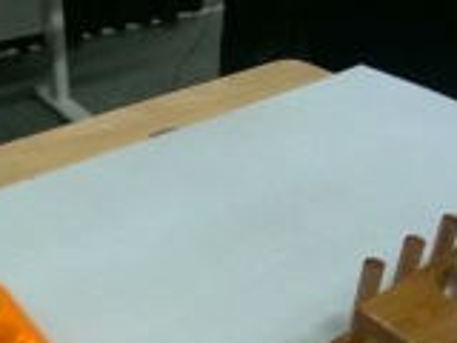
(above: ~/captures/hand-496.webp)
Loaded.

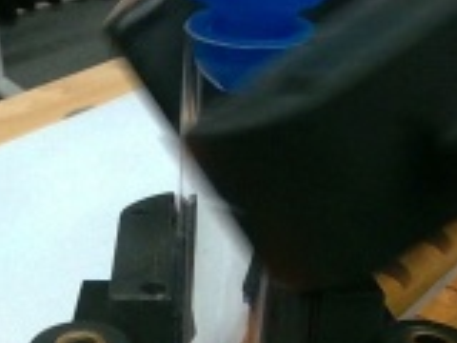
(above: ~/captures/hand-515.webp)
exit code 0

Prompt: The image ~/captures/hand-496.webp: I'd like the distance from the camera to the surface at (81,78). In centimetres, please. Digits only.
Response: 220.3

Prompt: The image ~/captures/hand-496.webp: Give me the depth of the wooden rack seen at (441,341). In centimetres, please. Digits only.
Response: 23.1

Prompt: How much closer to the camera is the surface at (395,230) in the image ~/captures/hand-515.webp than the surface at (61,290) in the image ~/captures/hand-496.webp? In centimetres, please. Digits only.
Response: 29.6

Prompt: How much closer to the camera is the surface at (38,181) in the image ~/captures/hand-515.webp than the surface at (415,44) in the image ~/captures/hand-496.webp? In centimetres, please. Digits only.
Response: 83.4

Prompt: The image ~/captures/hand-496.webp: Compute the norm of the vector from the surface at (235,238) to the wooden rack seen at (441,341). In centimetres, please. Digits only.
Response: 20.0

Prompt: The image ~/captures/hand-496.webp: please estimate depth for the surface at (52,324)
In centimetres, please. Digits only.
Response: 33.3

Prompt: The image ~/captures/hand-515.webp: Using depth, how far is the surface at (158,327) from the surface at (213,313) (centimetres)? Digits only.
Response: 0.8

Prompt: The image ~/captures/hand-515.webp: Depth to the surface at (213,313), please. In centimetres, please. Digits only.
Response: 7.9

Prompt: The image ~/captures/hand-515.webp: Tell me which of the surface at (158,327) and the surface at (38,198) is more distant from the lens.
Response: surface at (38,198)

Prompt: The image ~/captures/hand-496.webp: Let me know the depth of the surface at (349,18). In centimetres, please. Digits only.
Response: 135.1

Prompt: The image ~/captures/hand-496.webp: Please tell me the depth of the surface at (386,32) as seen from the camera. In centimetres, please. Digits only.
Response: 128.9

